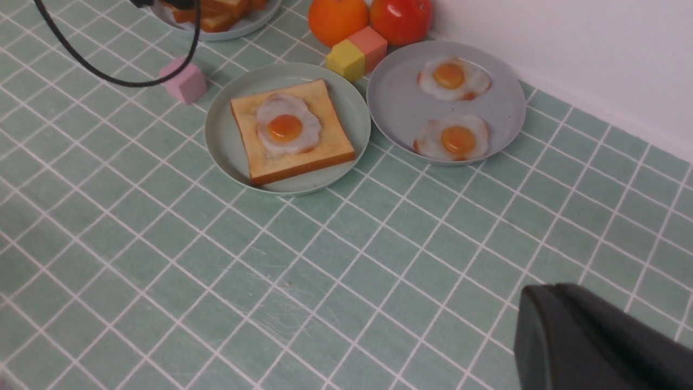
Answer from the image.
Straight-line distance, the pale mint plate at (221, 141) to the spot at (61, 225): 18.9 cm.
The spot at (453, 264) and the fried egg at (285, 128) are 23.8 cm apart.
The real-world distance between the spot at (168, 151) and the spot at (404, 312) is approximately 32.6 cm.
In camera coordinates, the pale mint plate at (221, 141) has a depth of 57.4 cm.
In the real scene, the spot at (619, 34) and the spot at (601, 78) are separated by 6.2 cm, point to point.
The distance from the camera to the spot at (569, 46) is 57.3 cm.
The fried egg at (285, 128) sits 55.3 cm from the camera.
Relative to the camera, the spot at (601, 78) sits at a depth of 58.0 cm.
